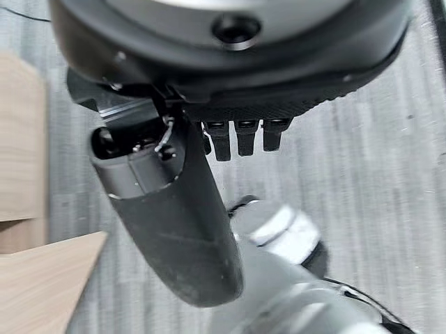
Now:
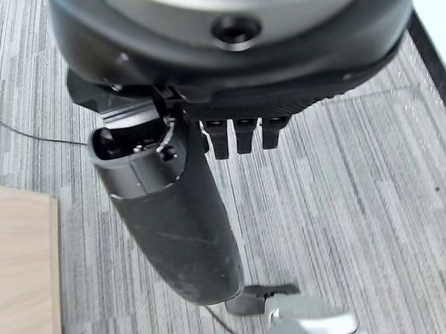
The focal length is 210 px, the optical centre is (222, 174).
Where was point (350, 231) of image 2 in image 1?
[322, 144]
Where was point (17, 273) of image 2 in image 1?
[14, 128]
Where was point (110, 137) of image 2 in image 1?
on the gripper
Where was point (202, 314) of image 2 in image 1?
hidden
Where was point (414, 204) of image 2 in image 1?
[387, 128]
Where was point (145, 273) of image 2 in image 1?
hidden
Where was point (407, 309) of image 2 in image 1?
[356, 215]
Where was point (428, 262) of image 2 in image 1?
[386, 180]
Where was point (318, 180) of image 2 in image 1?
hidden
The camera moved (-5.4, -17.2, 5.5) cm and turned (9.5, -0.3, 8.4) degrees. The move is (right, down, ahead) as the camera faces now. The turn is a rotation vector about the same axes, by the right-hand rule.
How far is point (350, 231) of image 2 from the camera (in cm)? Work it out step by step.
Same point in image 1: (322, 144)
Lens distortion: small
With the camera's turn undone = (322, 144) rotated by (-9.5, 0.3, -8.4) degrees = (319, 165)
Disparity in y = 165 - 231 = -66 px
Pixels from centre = 165 - 174 = -9 px
Depth = (focal length × move down - pixels from centre × move ahead) / disparity = (210 × (-17.2) - (-9) × 5.5) / (-66) = (-3612 - (-49.5)) / (-66) = -3562.5 / (-66) = 54.0 cm
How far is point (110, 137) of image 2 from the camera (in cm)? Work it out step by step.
Same point in image 1: it moves with the camera, so can't triangulate
Depth by eye ≈ 6.8 cm
